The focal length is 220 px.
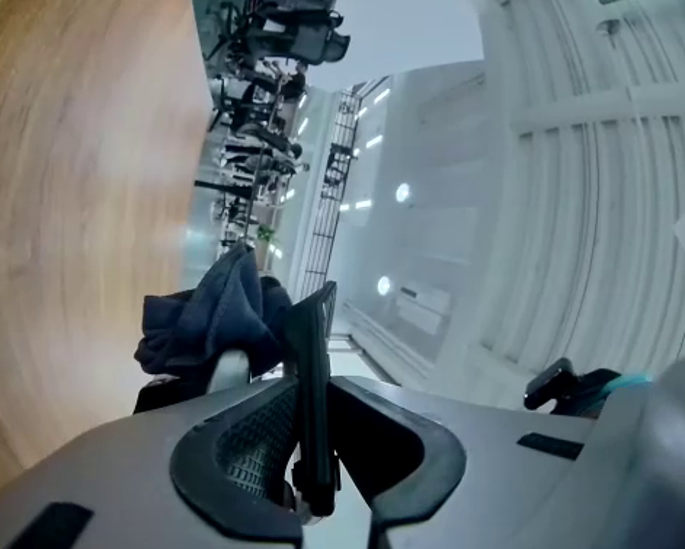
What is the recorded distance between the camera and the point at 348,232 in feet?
21.329

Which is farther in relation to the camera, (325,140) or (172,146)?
(325,140)

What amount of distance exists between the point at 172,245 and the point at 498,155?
90.35 inches

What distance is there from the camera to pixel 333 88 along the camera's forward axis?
421.2 cm

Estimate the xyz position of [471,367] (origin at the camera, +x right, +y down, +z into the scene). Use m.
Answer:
(1.091, 0.769, 1.677)

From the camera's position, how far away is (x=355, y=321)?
22.105 ft

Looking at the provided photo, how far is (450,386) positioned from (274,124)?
3.627 metres

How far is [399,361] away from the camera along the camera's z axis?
5.186 meters

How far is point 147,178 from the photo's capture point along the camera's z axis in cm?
34.1

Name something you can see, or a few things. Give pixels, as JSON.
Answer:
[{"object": "calculator", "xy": [311, 379]}, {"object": "cloth", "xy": [207, 321]}]

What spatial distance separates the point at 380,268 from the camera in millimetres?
6540

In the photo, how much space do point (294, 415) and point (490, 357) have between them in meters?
1.978

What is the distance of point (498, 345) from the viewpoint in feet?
5.406

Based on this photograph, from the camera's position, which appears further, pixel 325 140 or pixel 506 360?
pixel 325 140

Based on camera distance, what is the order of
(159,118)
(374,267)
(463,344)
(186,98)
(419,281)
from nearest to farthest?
(159,118) < (186,98) < (463,344) < (419,281) < (374,267)

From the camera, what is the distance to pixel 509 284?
1.642 meters

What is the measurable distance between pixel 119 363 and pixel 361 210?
21.880 ft

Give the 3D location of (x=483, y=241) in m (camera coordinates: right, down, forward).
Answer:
(1.153, -0.262, 1.671)
